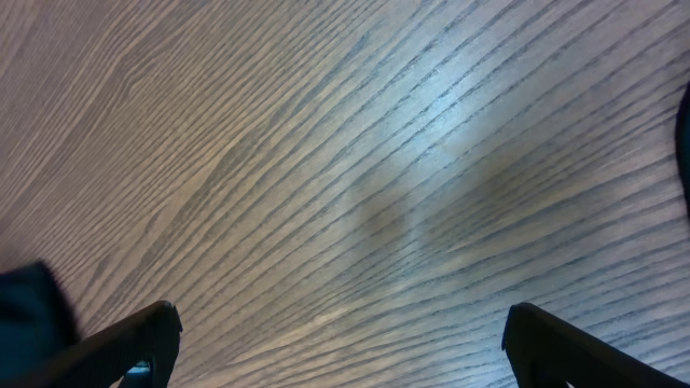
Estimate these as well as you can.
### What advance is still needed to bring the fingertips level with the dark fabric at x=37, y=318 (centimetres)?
15.7

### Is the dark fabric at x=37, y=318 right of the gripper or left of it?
left

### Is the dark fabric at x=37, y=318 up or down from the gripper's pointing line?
down

